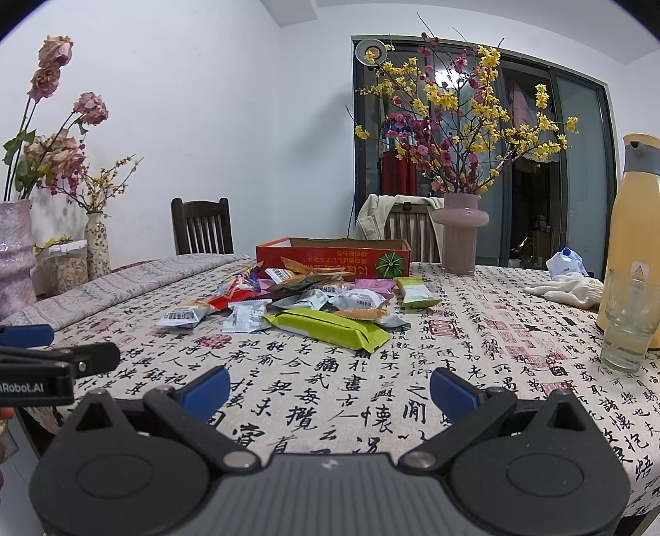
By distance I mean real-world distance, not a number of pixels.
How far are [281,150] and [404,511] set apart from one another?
2.295 metres

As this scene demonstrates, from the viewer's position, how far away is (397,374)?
10.47 inches

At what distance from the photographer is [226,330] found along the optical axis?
366 millimetres

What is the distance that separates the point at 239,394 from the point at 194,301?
315 millimetres

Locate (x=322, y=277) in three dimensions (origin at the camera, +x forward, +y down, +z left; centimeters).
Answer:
(47.9, -3.1, 1.3)

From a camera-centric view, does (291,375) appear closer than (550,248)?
Yes

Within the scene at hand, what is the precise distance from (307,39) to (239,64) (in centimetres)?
84.5

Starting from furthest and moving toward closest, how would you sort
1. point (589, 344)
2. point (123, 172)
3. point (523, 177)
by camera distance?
point (523, 177), point (123, 172), point (589, 344)

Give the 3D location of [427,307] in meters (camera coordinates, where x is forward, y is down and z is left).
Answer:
(0.453, 0.015, -0.147)

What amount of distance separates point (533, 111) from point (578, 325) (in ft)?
9.387

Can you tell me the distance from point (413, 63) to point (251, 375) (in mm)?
872

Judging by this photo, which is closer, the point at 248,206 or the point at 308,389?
the point at 308,389

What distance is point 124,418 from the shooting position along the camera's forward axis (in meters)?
0.062

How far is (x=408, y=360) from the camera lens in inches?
11.53

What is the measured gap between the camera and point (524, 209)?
3.218 meters

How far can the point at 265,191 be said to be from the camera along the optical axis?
1.996 m

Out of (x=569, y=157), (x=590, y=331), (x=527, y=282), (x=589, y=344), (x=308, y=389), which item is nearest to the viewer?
(x=308, y=389)

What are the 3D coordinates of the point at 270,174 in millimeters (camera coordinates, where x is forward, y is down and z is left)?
(2052, -885, 436)

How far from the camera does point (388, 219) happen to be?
58.51 inches

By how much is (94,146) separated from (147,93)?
333 mm

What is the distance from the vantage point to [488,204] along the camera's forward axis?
223.6 centimetres

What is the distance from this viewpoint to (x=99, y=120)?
1.660 feet

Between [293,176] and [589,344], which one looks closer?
[589,344]
